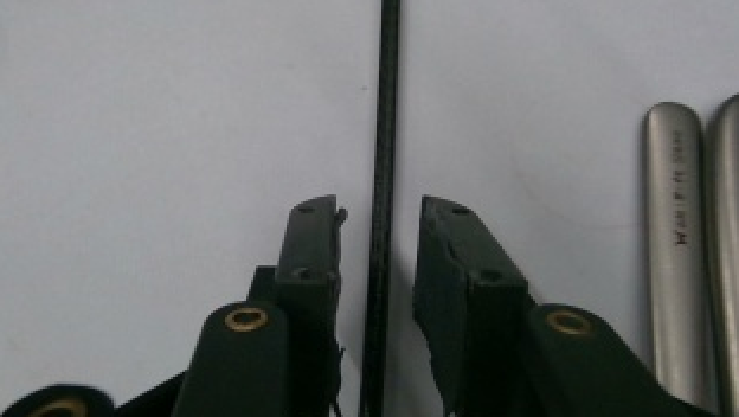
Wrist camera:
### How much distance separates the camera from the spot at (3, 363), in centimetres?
11.6

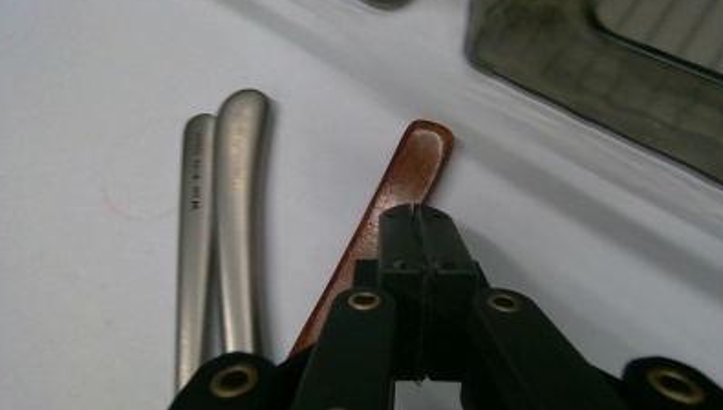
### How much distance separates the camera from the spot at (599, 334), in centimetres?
9.7

